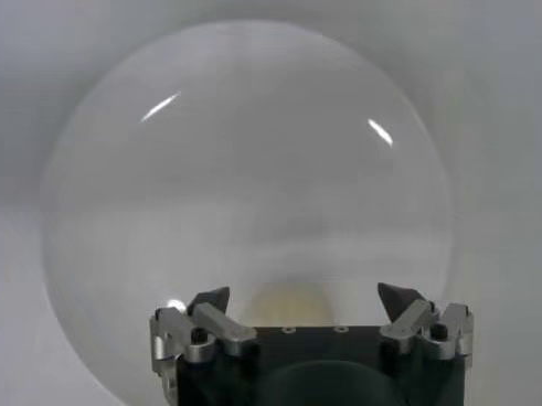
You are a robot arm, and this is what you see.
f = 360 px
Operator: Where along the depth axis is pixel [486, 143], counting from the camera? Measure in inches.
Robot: Around 12.8 inches.
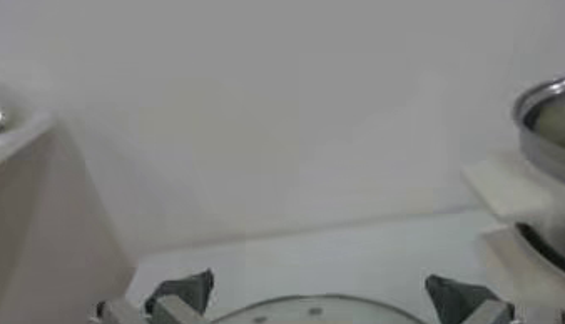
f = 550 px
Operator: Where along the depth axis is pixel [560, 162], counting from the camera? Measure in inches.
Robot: Around 11.8 inches.
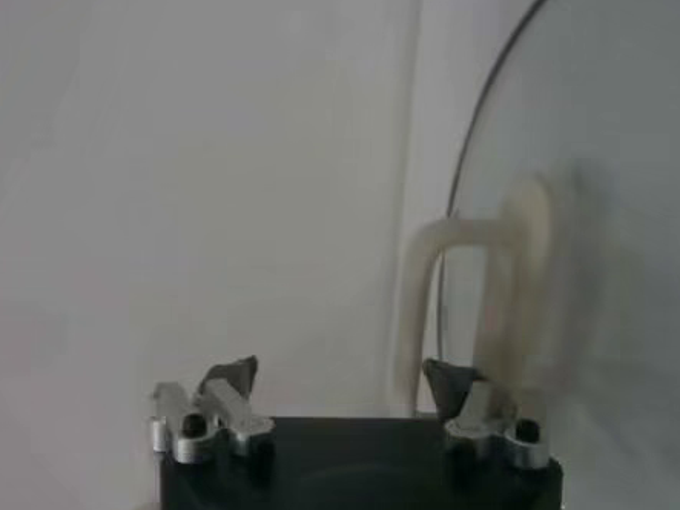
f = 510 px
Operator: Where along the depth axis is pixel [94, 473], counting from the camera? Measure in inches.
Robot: Around 20.4 inches.
